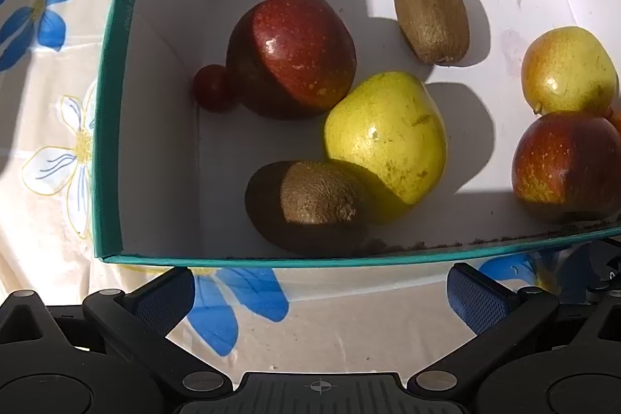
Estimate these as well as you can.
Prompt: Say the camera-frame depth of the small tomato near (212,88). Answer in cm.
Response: about 20.6 cm

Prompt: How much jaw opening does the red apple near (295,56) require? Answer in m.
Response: about 0.062 m

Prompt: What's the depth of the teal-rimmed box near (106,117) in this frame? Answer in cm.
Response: about 11.7 cm

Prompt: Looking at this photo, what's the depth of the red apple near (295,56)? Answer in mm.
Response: about 167 mm

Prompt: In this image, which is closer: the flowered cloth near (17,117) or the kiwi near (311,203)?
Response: the kiwi

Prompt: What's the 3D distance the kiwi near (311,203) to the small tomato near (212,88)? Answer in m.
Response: about 0.095 m

